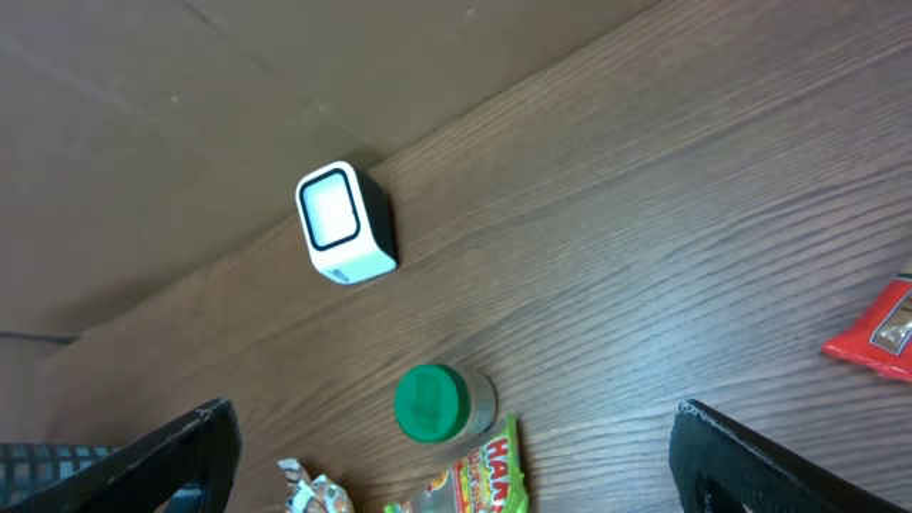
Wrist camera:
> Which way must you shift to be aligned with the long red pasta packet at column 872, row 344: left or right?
right
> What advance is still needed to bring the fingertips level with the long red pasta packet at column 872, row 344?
187mm
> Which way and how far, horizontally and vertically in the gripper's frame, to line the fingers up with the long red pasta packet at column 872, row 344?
283mm to the right / 113mm down
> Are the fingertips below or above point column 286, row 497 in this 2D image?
above
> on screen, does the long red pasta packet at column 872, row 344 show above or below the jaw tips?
above
